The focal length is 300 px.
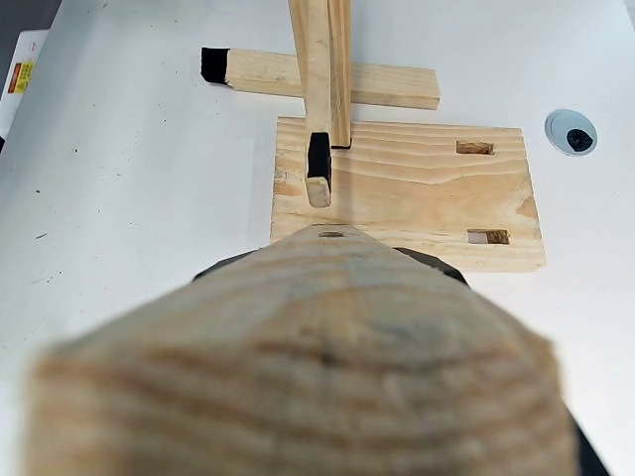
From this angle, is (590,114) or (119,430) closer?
(119,430)

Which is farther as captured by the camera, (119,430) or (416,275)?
(416,275)

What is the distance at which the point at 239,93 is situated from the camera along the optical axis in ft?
1.021

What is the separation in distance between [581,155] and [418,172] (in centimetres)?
20.3

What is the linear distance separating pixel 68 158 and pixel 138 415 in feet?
1.115

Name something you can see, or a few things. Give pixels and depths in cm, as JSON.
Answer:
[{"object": "board", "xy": [417, 189], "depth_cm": 24.7}]

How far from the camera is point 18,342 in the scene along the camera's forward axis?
0.787 ft

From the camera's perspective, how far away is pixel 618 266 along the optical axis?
284mm

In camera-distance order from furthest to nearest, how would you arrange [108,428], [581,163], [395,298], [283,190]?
1. [581,163]
2. [283,190]
3. [395,298]
4. [108,428]

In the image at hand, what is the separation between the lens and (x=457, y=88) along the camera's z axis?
32.6cm

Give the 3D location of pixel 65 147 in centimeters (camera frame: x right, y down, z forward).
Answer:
(-24.8, -9.4, 28.7)

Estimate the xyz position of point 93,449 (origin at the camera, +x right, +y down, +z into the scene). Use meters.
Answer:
(-0.033, 0.029, 0.042)

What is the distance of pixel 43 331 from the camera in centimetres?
24.3

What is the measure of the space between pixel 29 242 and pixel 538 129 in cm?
50.0

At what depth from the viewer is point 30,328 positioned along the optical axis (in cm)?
24.3

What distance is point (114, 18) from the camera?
1.089ft

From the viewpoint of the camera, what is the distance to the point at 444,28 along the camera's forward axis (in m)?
0.346

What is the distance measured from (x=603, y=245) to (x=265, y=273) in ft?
1.160
